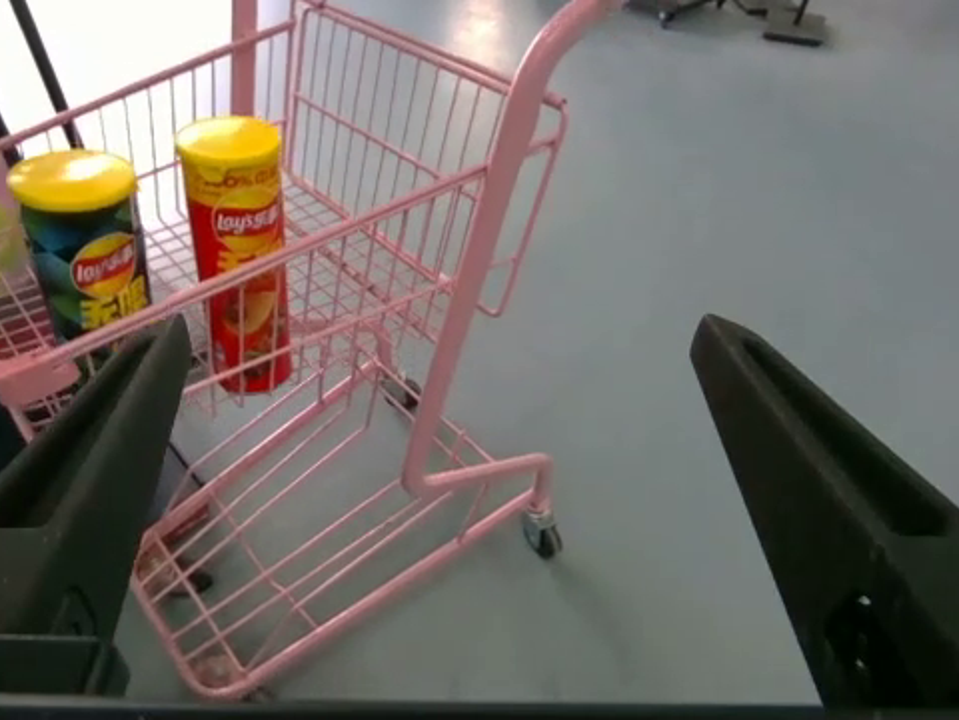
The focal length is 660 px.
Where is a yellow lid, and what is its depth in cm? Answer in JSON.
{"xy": [72, 181], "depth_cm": 36.6}
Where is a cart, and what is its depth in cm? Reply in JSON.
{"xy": [352, 489], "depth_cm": 105.2}
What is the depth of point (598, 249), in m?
1.503
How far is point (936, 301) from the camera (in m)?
1.402
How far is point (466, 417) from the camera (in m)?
1.182
